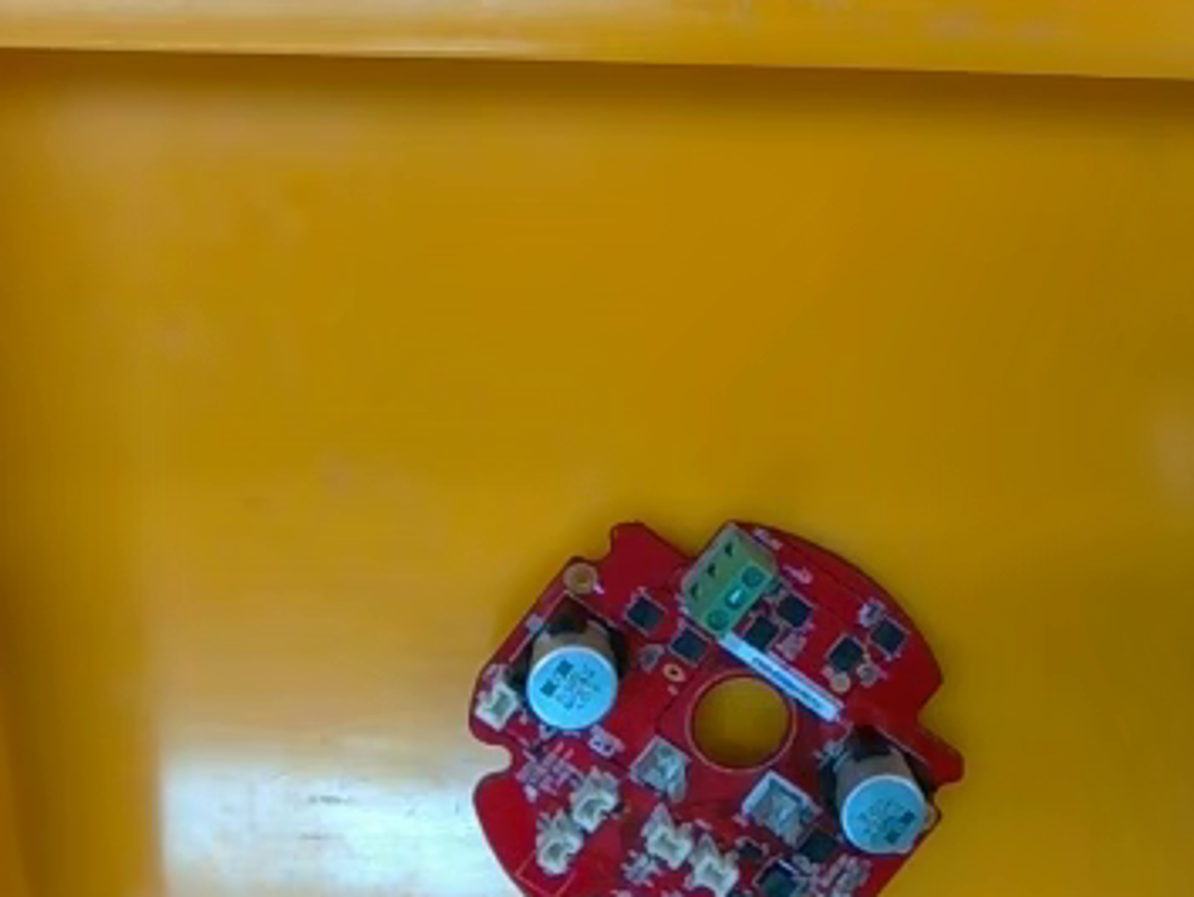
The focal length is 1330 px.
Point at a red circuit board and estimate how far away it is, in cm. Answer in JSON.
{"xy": [838, 652], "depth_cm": 25.3}
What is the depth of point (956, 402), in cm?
24.4
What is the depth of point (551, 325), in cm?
23.7
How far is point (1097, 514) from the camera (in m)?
0.251
